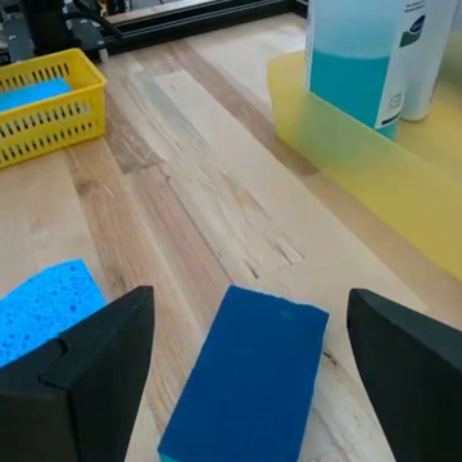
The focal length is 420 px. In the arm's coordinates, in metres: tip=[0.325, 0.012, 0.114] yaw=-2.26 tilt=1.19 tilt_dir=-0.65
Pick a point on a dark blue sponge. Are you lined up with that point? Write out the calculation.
Dark blue sponge: pixel (245, 374)
Where the gripper would land, going straight down: below the image
Gap right in the image ≈ -0.006 m
Gap up in the image ≈ 0.044 m
Image right, in the arm's axes = (cos(yaw), sin(yaw)) = (cos(-2.26), sin(-2.26)) = (-0.636, -0.772)
Image up, in the arm's axes = (-sin(yaw), cos(yaw)) = (0.772, -0.636)
Move = gap right × image right + gap up × image up = -0.006 × (-0.636, -0.772) + 0.044 × (0.772, -0.636) = (0.038, -0.023) m
Target = tip + move = (0.325, 0.012) + (0.038, -0.023) = (0.363, -0.011) m
Distance to move = √(0.038² + (-0.023)²) = 0.044 m
Lined up (within 0.02 m)? 0.044 ≥ 0.02, so no
